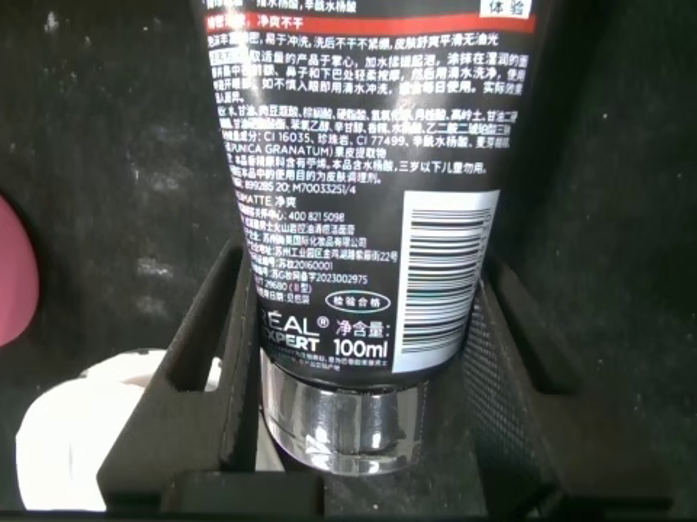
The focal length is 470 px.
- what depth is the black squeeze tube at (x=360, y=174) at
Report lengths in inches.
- 3.5 inches
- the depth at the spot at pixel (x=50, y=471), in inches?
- 6.6 inches
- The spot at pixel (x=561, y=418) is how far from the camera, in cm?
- 8.4 centimeters
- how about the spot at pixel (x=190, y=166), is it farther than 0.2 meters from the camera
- no
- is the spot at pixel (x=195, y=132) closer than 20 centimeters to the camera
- yes
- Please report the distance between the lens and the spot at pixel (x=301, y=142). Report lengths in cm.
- 8.8 centimeters
